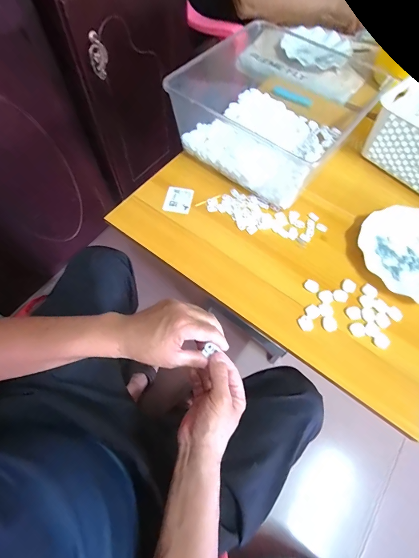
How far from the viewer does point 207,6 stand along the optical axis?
3.130ft

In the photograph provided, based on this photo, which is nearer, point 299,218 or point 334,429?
point 299,218

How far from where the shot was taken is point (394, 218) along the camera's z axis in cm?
52.9

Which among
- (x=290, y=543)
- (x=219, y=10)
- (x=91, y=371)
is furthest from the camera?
(x=219, y=10)

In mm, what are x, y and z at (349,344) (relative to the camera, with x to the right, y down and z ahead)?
(214, 101, 441)

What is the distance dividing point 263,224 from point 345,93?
481 mm

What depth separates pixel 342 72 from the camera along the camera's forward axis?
0.740 metres

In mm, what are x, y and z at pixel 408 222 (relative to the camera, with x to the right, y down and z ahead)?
(364, -104, 529)

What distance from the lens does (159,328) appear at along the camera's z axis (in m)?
0.345

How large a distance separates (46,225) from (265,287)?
813 millimetres

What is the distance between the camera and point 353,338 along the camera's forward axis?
445mm

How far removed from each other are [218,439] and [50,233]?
915mm

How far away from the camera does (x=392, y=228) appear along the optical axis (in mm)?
526

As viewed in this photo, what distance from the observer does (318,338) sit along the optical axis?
443 millimetres

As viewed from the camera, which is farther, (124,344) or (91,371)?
(91,371)

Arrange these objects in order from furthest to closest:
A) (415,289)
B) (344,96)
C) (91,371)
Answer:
(344,96) > (91,371) > (415,289)

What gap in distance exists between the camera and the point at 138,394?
77.6cm

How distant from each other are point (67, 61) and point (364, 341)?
2.648ft

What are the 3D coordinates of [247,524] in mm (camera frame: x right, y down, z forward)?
(50, 330, 387)

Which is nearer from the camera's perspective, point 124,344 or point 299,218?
point 124,344

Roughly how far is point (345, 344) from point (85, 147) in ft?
2.762

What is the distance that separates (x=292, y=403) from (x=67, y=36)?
2.670 feet

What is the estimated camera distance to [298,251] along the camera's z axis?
1.693ft
